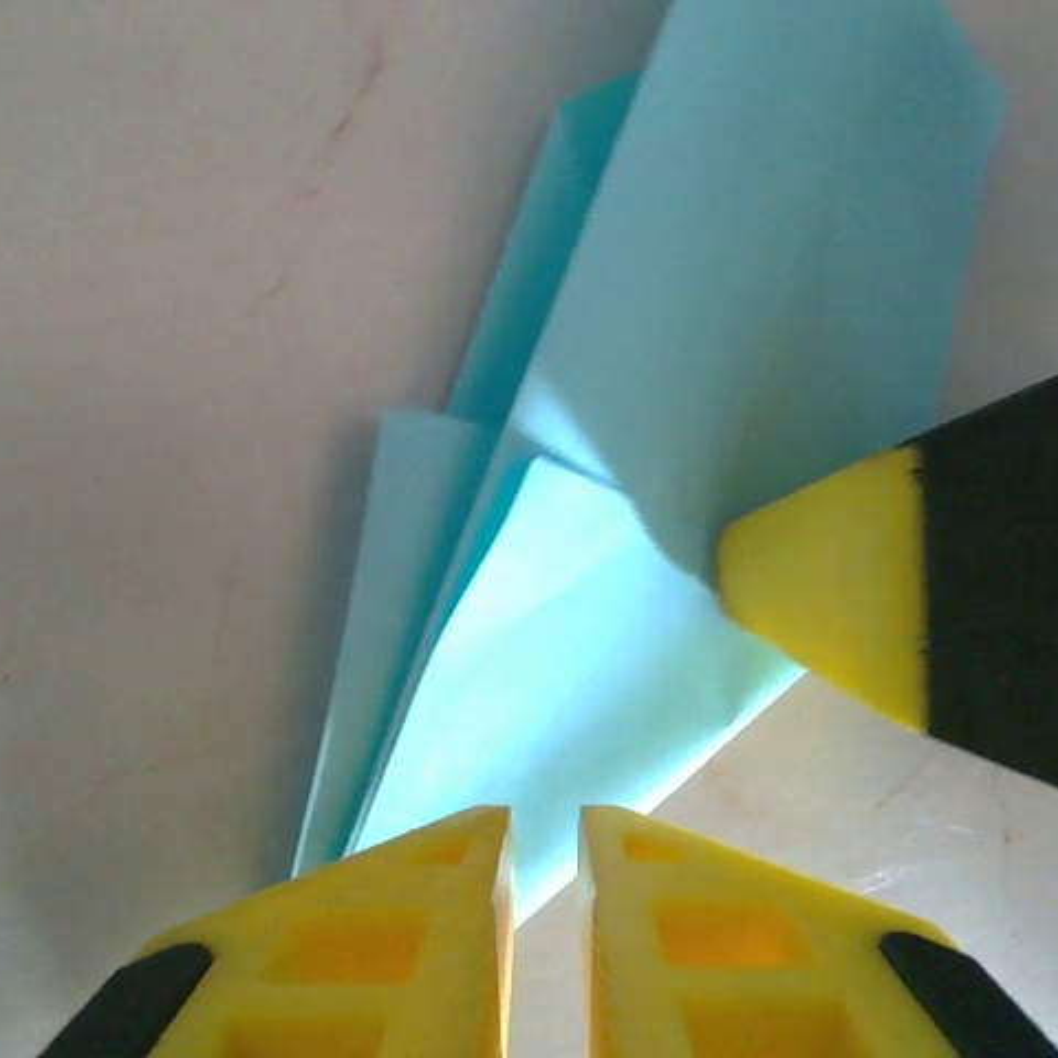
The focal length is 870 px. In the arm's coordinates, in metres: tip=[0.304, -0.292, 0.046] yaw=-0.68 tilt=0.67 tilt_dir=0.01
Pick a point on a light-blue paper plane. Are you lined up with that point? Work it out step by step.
Light-blue paper plane: at (741, 329)
Spot straight below the gripper: (442, 784)
Error right in the picture ≈ 0.052 m
Error up in the picture ≈ 0.064 m
Picture right, in the arm's axes = (cos(yaw), sin(yaw)) = (cos(-0.68), sin(-0.68)) = (0.778, -0.629)
Picture up, in the arm's axes = (-sin(yaw), cos(yaw)) = (0.629, 0.778)
Move = error right × picture right + error up × picture up = 0.052 × (0.778, -0.629) + 0.064 × (0.629, 0.778) = (0.081, 0.017) m
Goal = tip + move = (0.304, -0.292) + (0.081, 0.017) = (0.385, -0.275) m
Distance to move = √(0.081² + 0.017²) = 0.083 m
Lined up (within 0.02 m)? 0.083 ≥ 0.02, so no
